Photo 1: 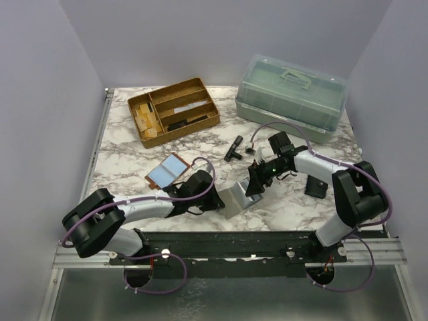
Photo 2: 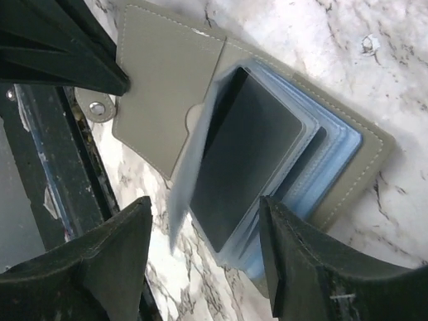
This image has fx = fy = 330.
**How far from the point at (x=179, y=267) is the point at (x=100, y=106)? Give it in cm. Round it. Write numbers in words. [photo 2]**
Thirteen centimetres.

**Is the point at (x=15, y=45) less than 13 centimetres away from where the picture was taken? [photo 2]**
No.

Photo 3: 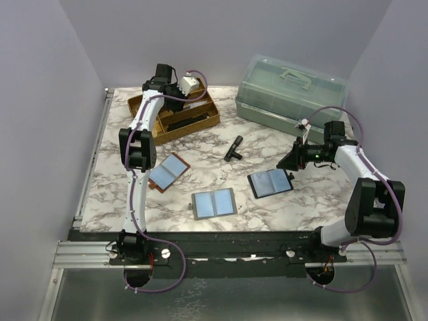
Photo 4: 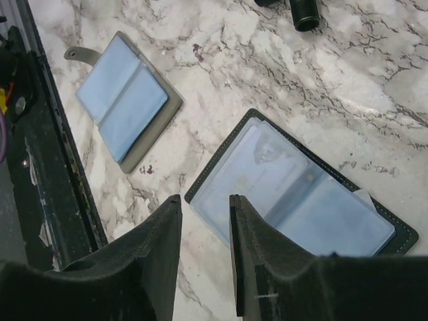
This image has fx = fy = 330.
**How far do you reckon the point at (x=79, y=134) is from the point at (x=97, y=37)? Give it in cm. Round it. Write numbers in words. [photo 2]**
Fourteen centimetres.

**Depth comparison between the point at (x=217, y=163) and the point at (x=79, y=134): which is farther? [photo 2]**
The point at (x=79, y=134).

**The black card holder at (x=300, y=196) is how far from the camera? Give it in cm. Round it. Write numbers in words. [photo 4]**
Twenty-four centimetres.

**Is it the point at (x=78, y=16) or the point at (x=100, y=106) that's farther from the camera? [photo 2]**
The point at (x=100, y=106).

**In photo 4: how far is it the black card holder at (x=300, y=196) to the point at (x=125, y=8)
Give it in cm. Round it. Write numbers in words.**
Thirty-four centimetres.

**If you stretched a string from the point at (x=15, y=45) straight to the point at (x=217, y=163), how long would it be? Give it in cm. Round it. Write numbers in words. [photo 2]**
Twelve centimetres.

